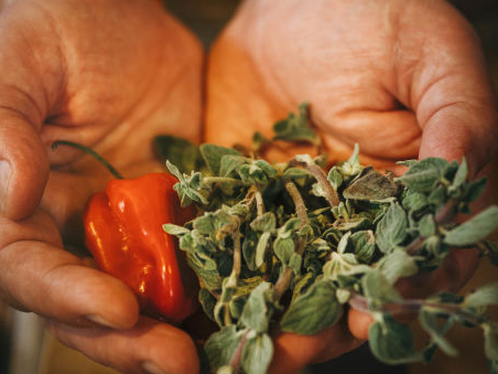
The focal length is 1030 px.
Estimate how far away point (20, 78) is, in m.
0.346
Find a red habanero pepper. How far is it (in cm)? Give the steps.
Pixel: (142, 243)
Edges: (115, 179), (176, 320)
Span in the image = sqrt((176 - 115)^2 + (320 - 179)^2) = 154 px
Real span ≈ 5.2 cm
Distance from the camera = focal length * real span / span in the image = 1030 * 5.2 / 154 = 34.8 cm
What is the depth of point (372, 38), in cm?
37.1
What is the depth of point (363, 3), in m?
0.377
